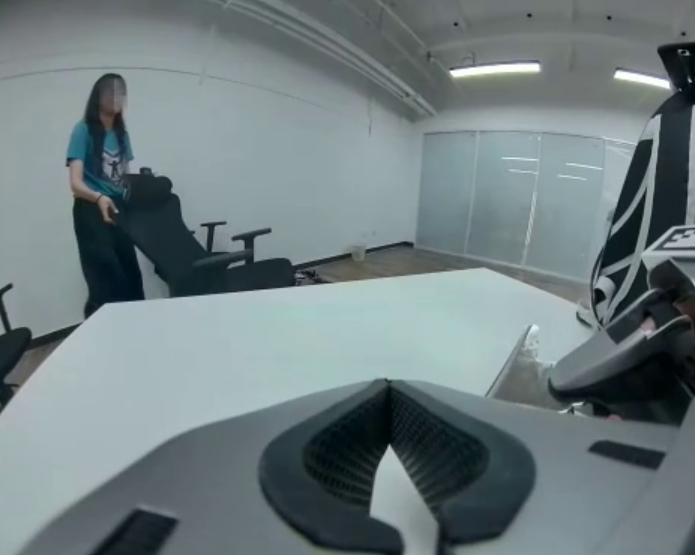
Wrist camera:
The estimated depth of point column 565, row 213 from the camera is 97 inches.
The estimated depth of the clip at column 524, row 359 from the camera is 6 inches.
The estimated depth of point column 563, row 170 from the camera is 91 inches.
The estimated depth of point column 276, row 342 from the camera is 11 inches.
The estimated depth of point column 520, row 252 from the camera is 123 inches.
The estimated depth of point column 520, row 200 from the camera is 115 inches.
